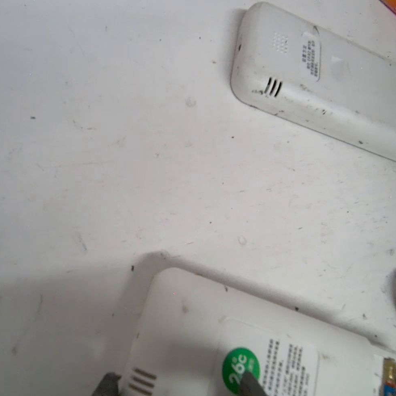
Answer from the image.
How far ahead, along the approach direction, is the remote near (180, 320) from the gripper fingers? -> 1.2cm or so.
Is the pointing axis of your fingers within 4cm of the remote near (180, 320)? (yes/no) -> yes
